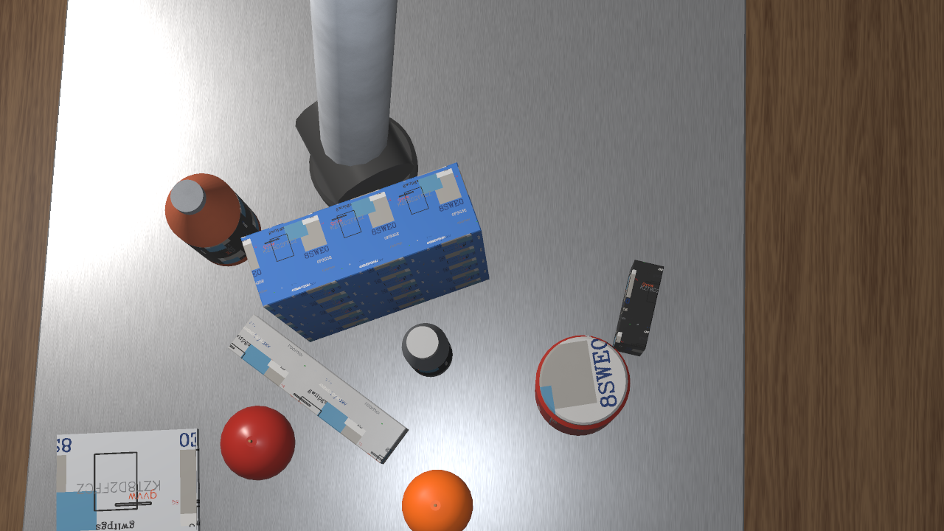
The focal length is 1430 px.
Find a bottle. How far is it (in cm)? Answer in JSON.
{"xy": [211, 218], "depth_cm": 133.1}
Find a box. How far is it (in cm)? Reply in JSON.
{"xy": [638, 307], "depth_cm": 138.2}
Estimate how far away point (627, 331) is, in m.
1.379
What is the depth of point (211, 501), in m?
1.439
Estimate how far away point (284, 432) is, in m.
1.394
